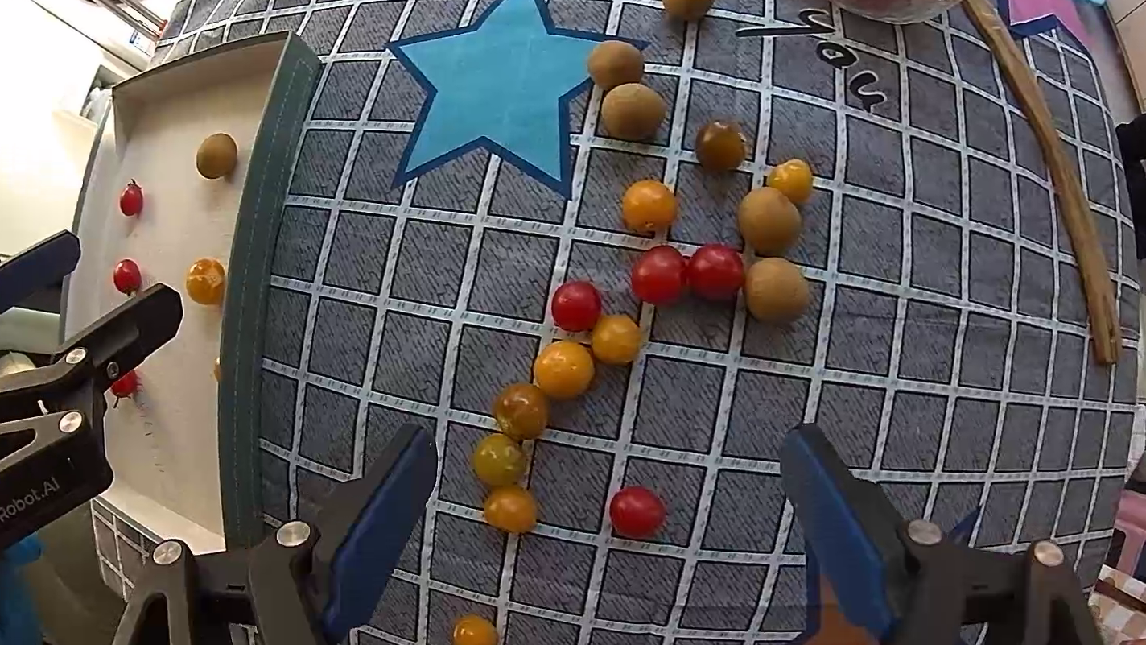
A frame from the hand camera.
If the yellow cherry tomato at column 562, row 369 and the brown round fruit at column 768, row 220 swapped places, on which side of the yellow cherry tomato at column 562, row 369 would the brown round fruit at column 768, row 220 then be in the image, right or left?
left
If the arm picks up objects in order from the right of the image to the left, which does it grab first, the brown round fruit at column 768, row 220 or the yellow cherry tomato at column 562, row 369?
the brown round fruit
